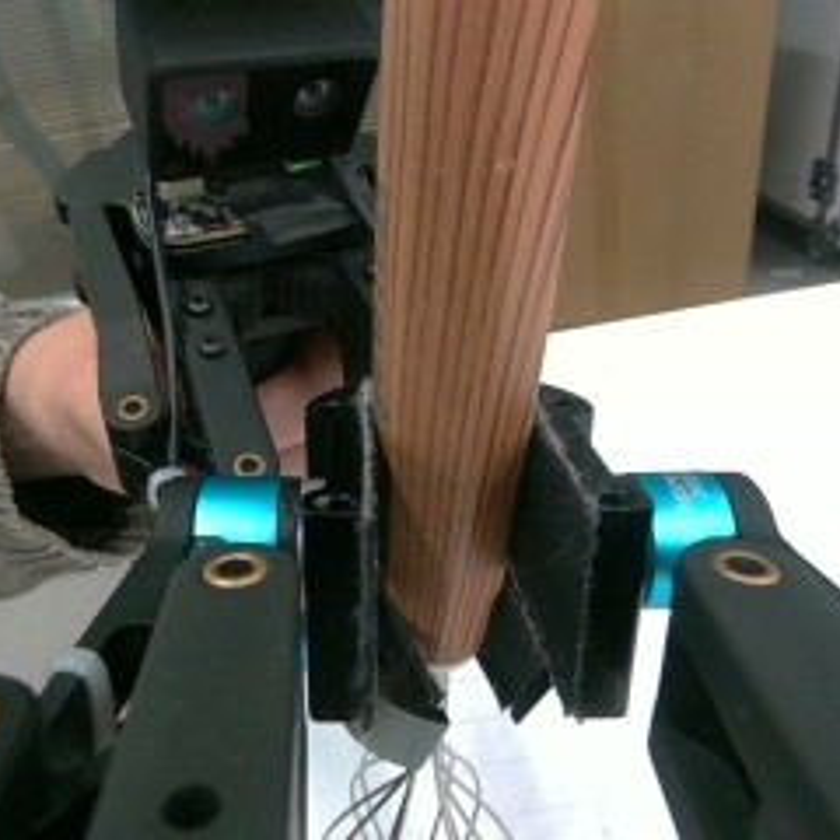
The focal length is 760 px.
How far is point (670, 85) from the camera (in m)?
1.637
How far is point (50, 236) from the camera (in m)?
2.481
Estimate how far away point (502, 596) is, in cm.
9.9
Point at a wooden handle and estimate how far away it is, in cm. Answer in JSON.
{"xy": [484, 61], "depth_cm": 6.2}
